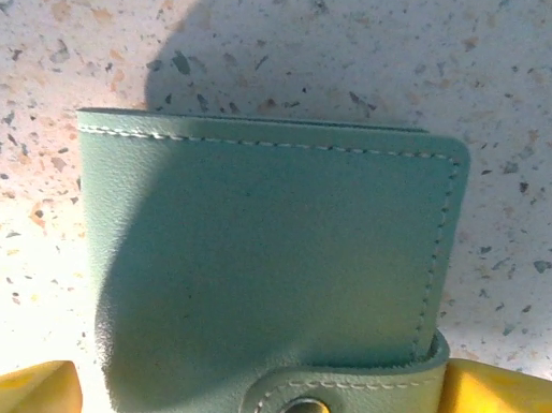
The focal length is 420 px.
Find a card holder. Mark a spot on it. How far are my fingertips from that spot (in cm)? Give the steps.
Where the fingertips would meet: pixel (254, 382), depth ≈ 9.3 cm
Card holder: pixel (269, 286), depth ≈ 7.9 cm
Ahead = object depth - fingertip depth = 7.9 - 9.3 = -1.4 cm
Right of the fingertips ≈ 0.2 cm
Down from the fingertips ≈ -2.3 cm
Distance = √(ahead² + right² + down²) = √((-1.4)² + 0.2² + (-2.3)²) = 2.7 cm
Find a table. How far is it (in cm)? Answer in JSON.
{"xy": [11, 72], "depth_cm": 9.4}
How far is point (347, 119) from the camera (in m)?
0.09
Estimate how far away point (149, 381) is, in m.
0.09
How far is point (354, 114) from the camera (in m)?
0.09
